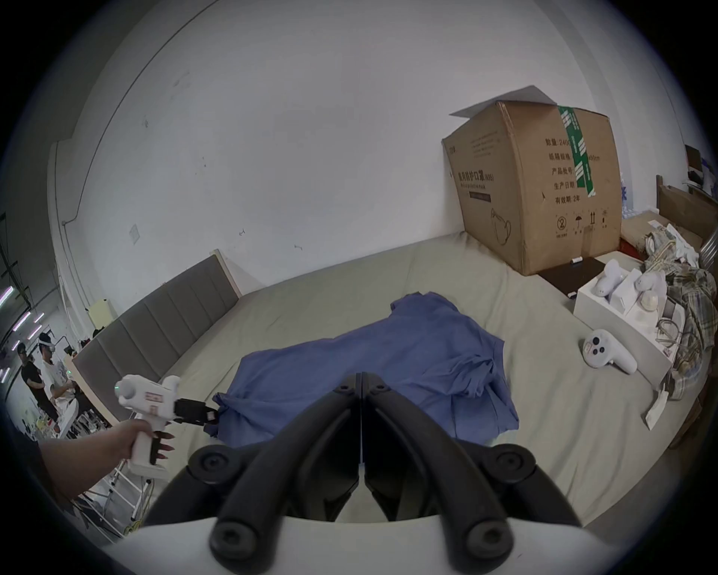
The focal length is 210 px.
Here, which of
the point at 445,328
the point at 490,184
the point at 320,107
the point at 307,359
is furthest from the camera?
the point at 320,107

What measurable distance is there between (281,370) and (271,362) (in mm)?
64

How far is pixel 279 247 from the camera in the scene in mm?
1210

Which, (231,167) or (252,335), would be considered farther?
(231,167)

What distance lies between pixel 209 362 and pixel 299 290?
52.9 centimetres

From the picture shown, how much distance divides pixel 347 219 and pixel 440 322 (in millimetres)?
821

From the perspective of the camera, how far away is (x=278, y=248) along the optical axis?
3.976 feet

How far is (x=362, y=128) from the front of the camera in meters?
0.867

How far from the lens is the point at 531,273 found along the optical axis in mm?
497

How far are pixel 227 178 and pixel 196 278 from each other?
0.641m

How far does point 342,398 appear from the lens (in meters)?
0.083

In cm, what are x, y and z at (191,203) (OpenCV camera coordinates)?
(-118.9, -59.8, 112.2)

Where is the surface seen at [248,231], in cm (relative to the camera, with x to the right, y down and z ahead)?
(-68.6, -35.0, 118.2)

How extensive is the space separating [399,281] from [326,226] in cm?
59.0

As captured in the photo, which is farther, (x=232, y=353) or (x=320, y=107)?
(x=320, y=107)

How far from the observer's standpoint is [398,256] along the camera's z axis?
0.979 metres

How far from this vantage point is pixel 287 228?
1149 millimetres

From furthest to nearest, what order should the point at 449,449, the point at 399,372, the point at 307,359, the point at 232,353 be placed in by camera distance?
the point at 232,353
the point at 307,359
the point at 399,372
the point at 449,449

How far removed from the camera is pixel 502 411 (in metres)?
0.227

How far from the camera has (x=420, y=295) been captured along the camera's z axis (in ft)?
1.745

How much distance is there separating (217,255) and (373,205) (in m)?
1.081

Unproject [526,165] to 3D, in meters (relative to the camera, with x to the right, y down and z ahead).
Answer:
(0.428, -0.313, 0.370)
